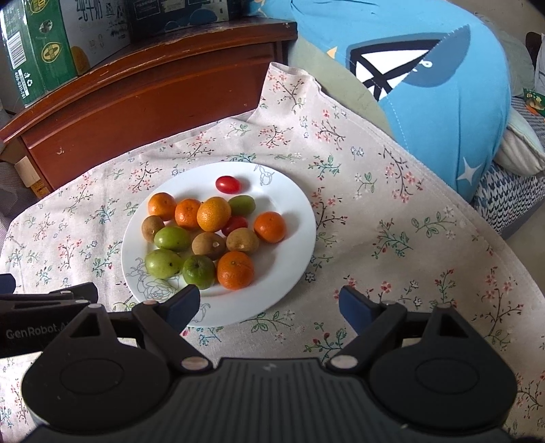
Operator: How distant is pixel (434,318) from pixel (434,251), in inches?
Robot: About 6.5 in.
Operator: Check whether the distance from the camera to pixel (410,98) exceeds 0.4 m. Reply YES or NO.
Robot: NO.
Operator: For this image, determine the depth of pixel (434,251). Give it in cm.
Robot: It's 20.1 cm away.
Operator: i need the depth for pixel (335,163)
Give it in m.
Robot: It's roughly 0.303 m from the lens.
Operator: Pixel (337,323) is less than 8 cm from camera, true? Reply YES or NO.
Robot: NO.
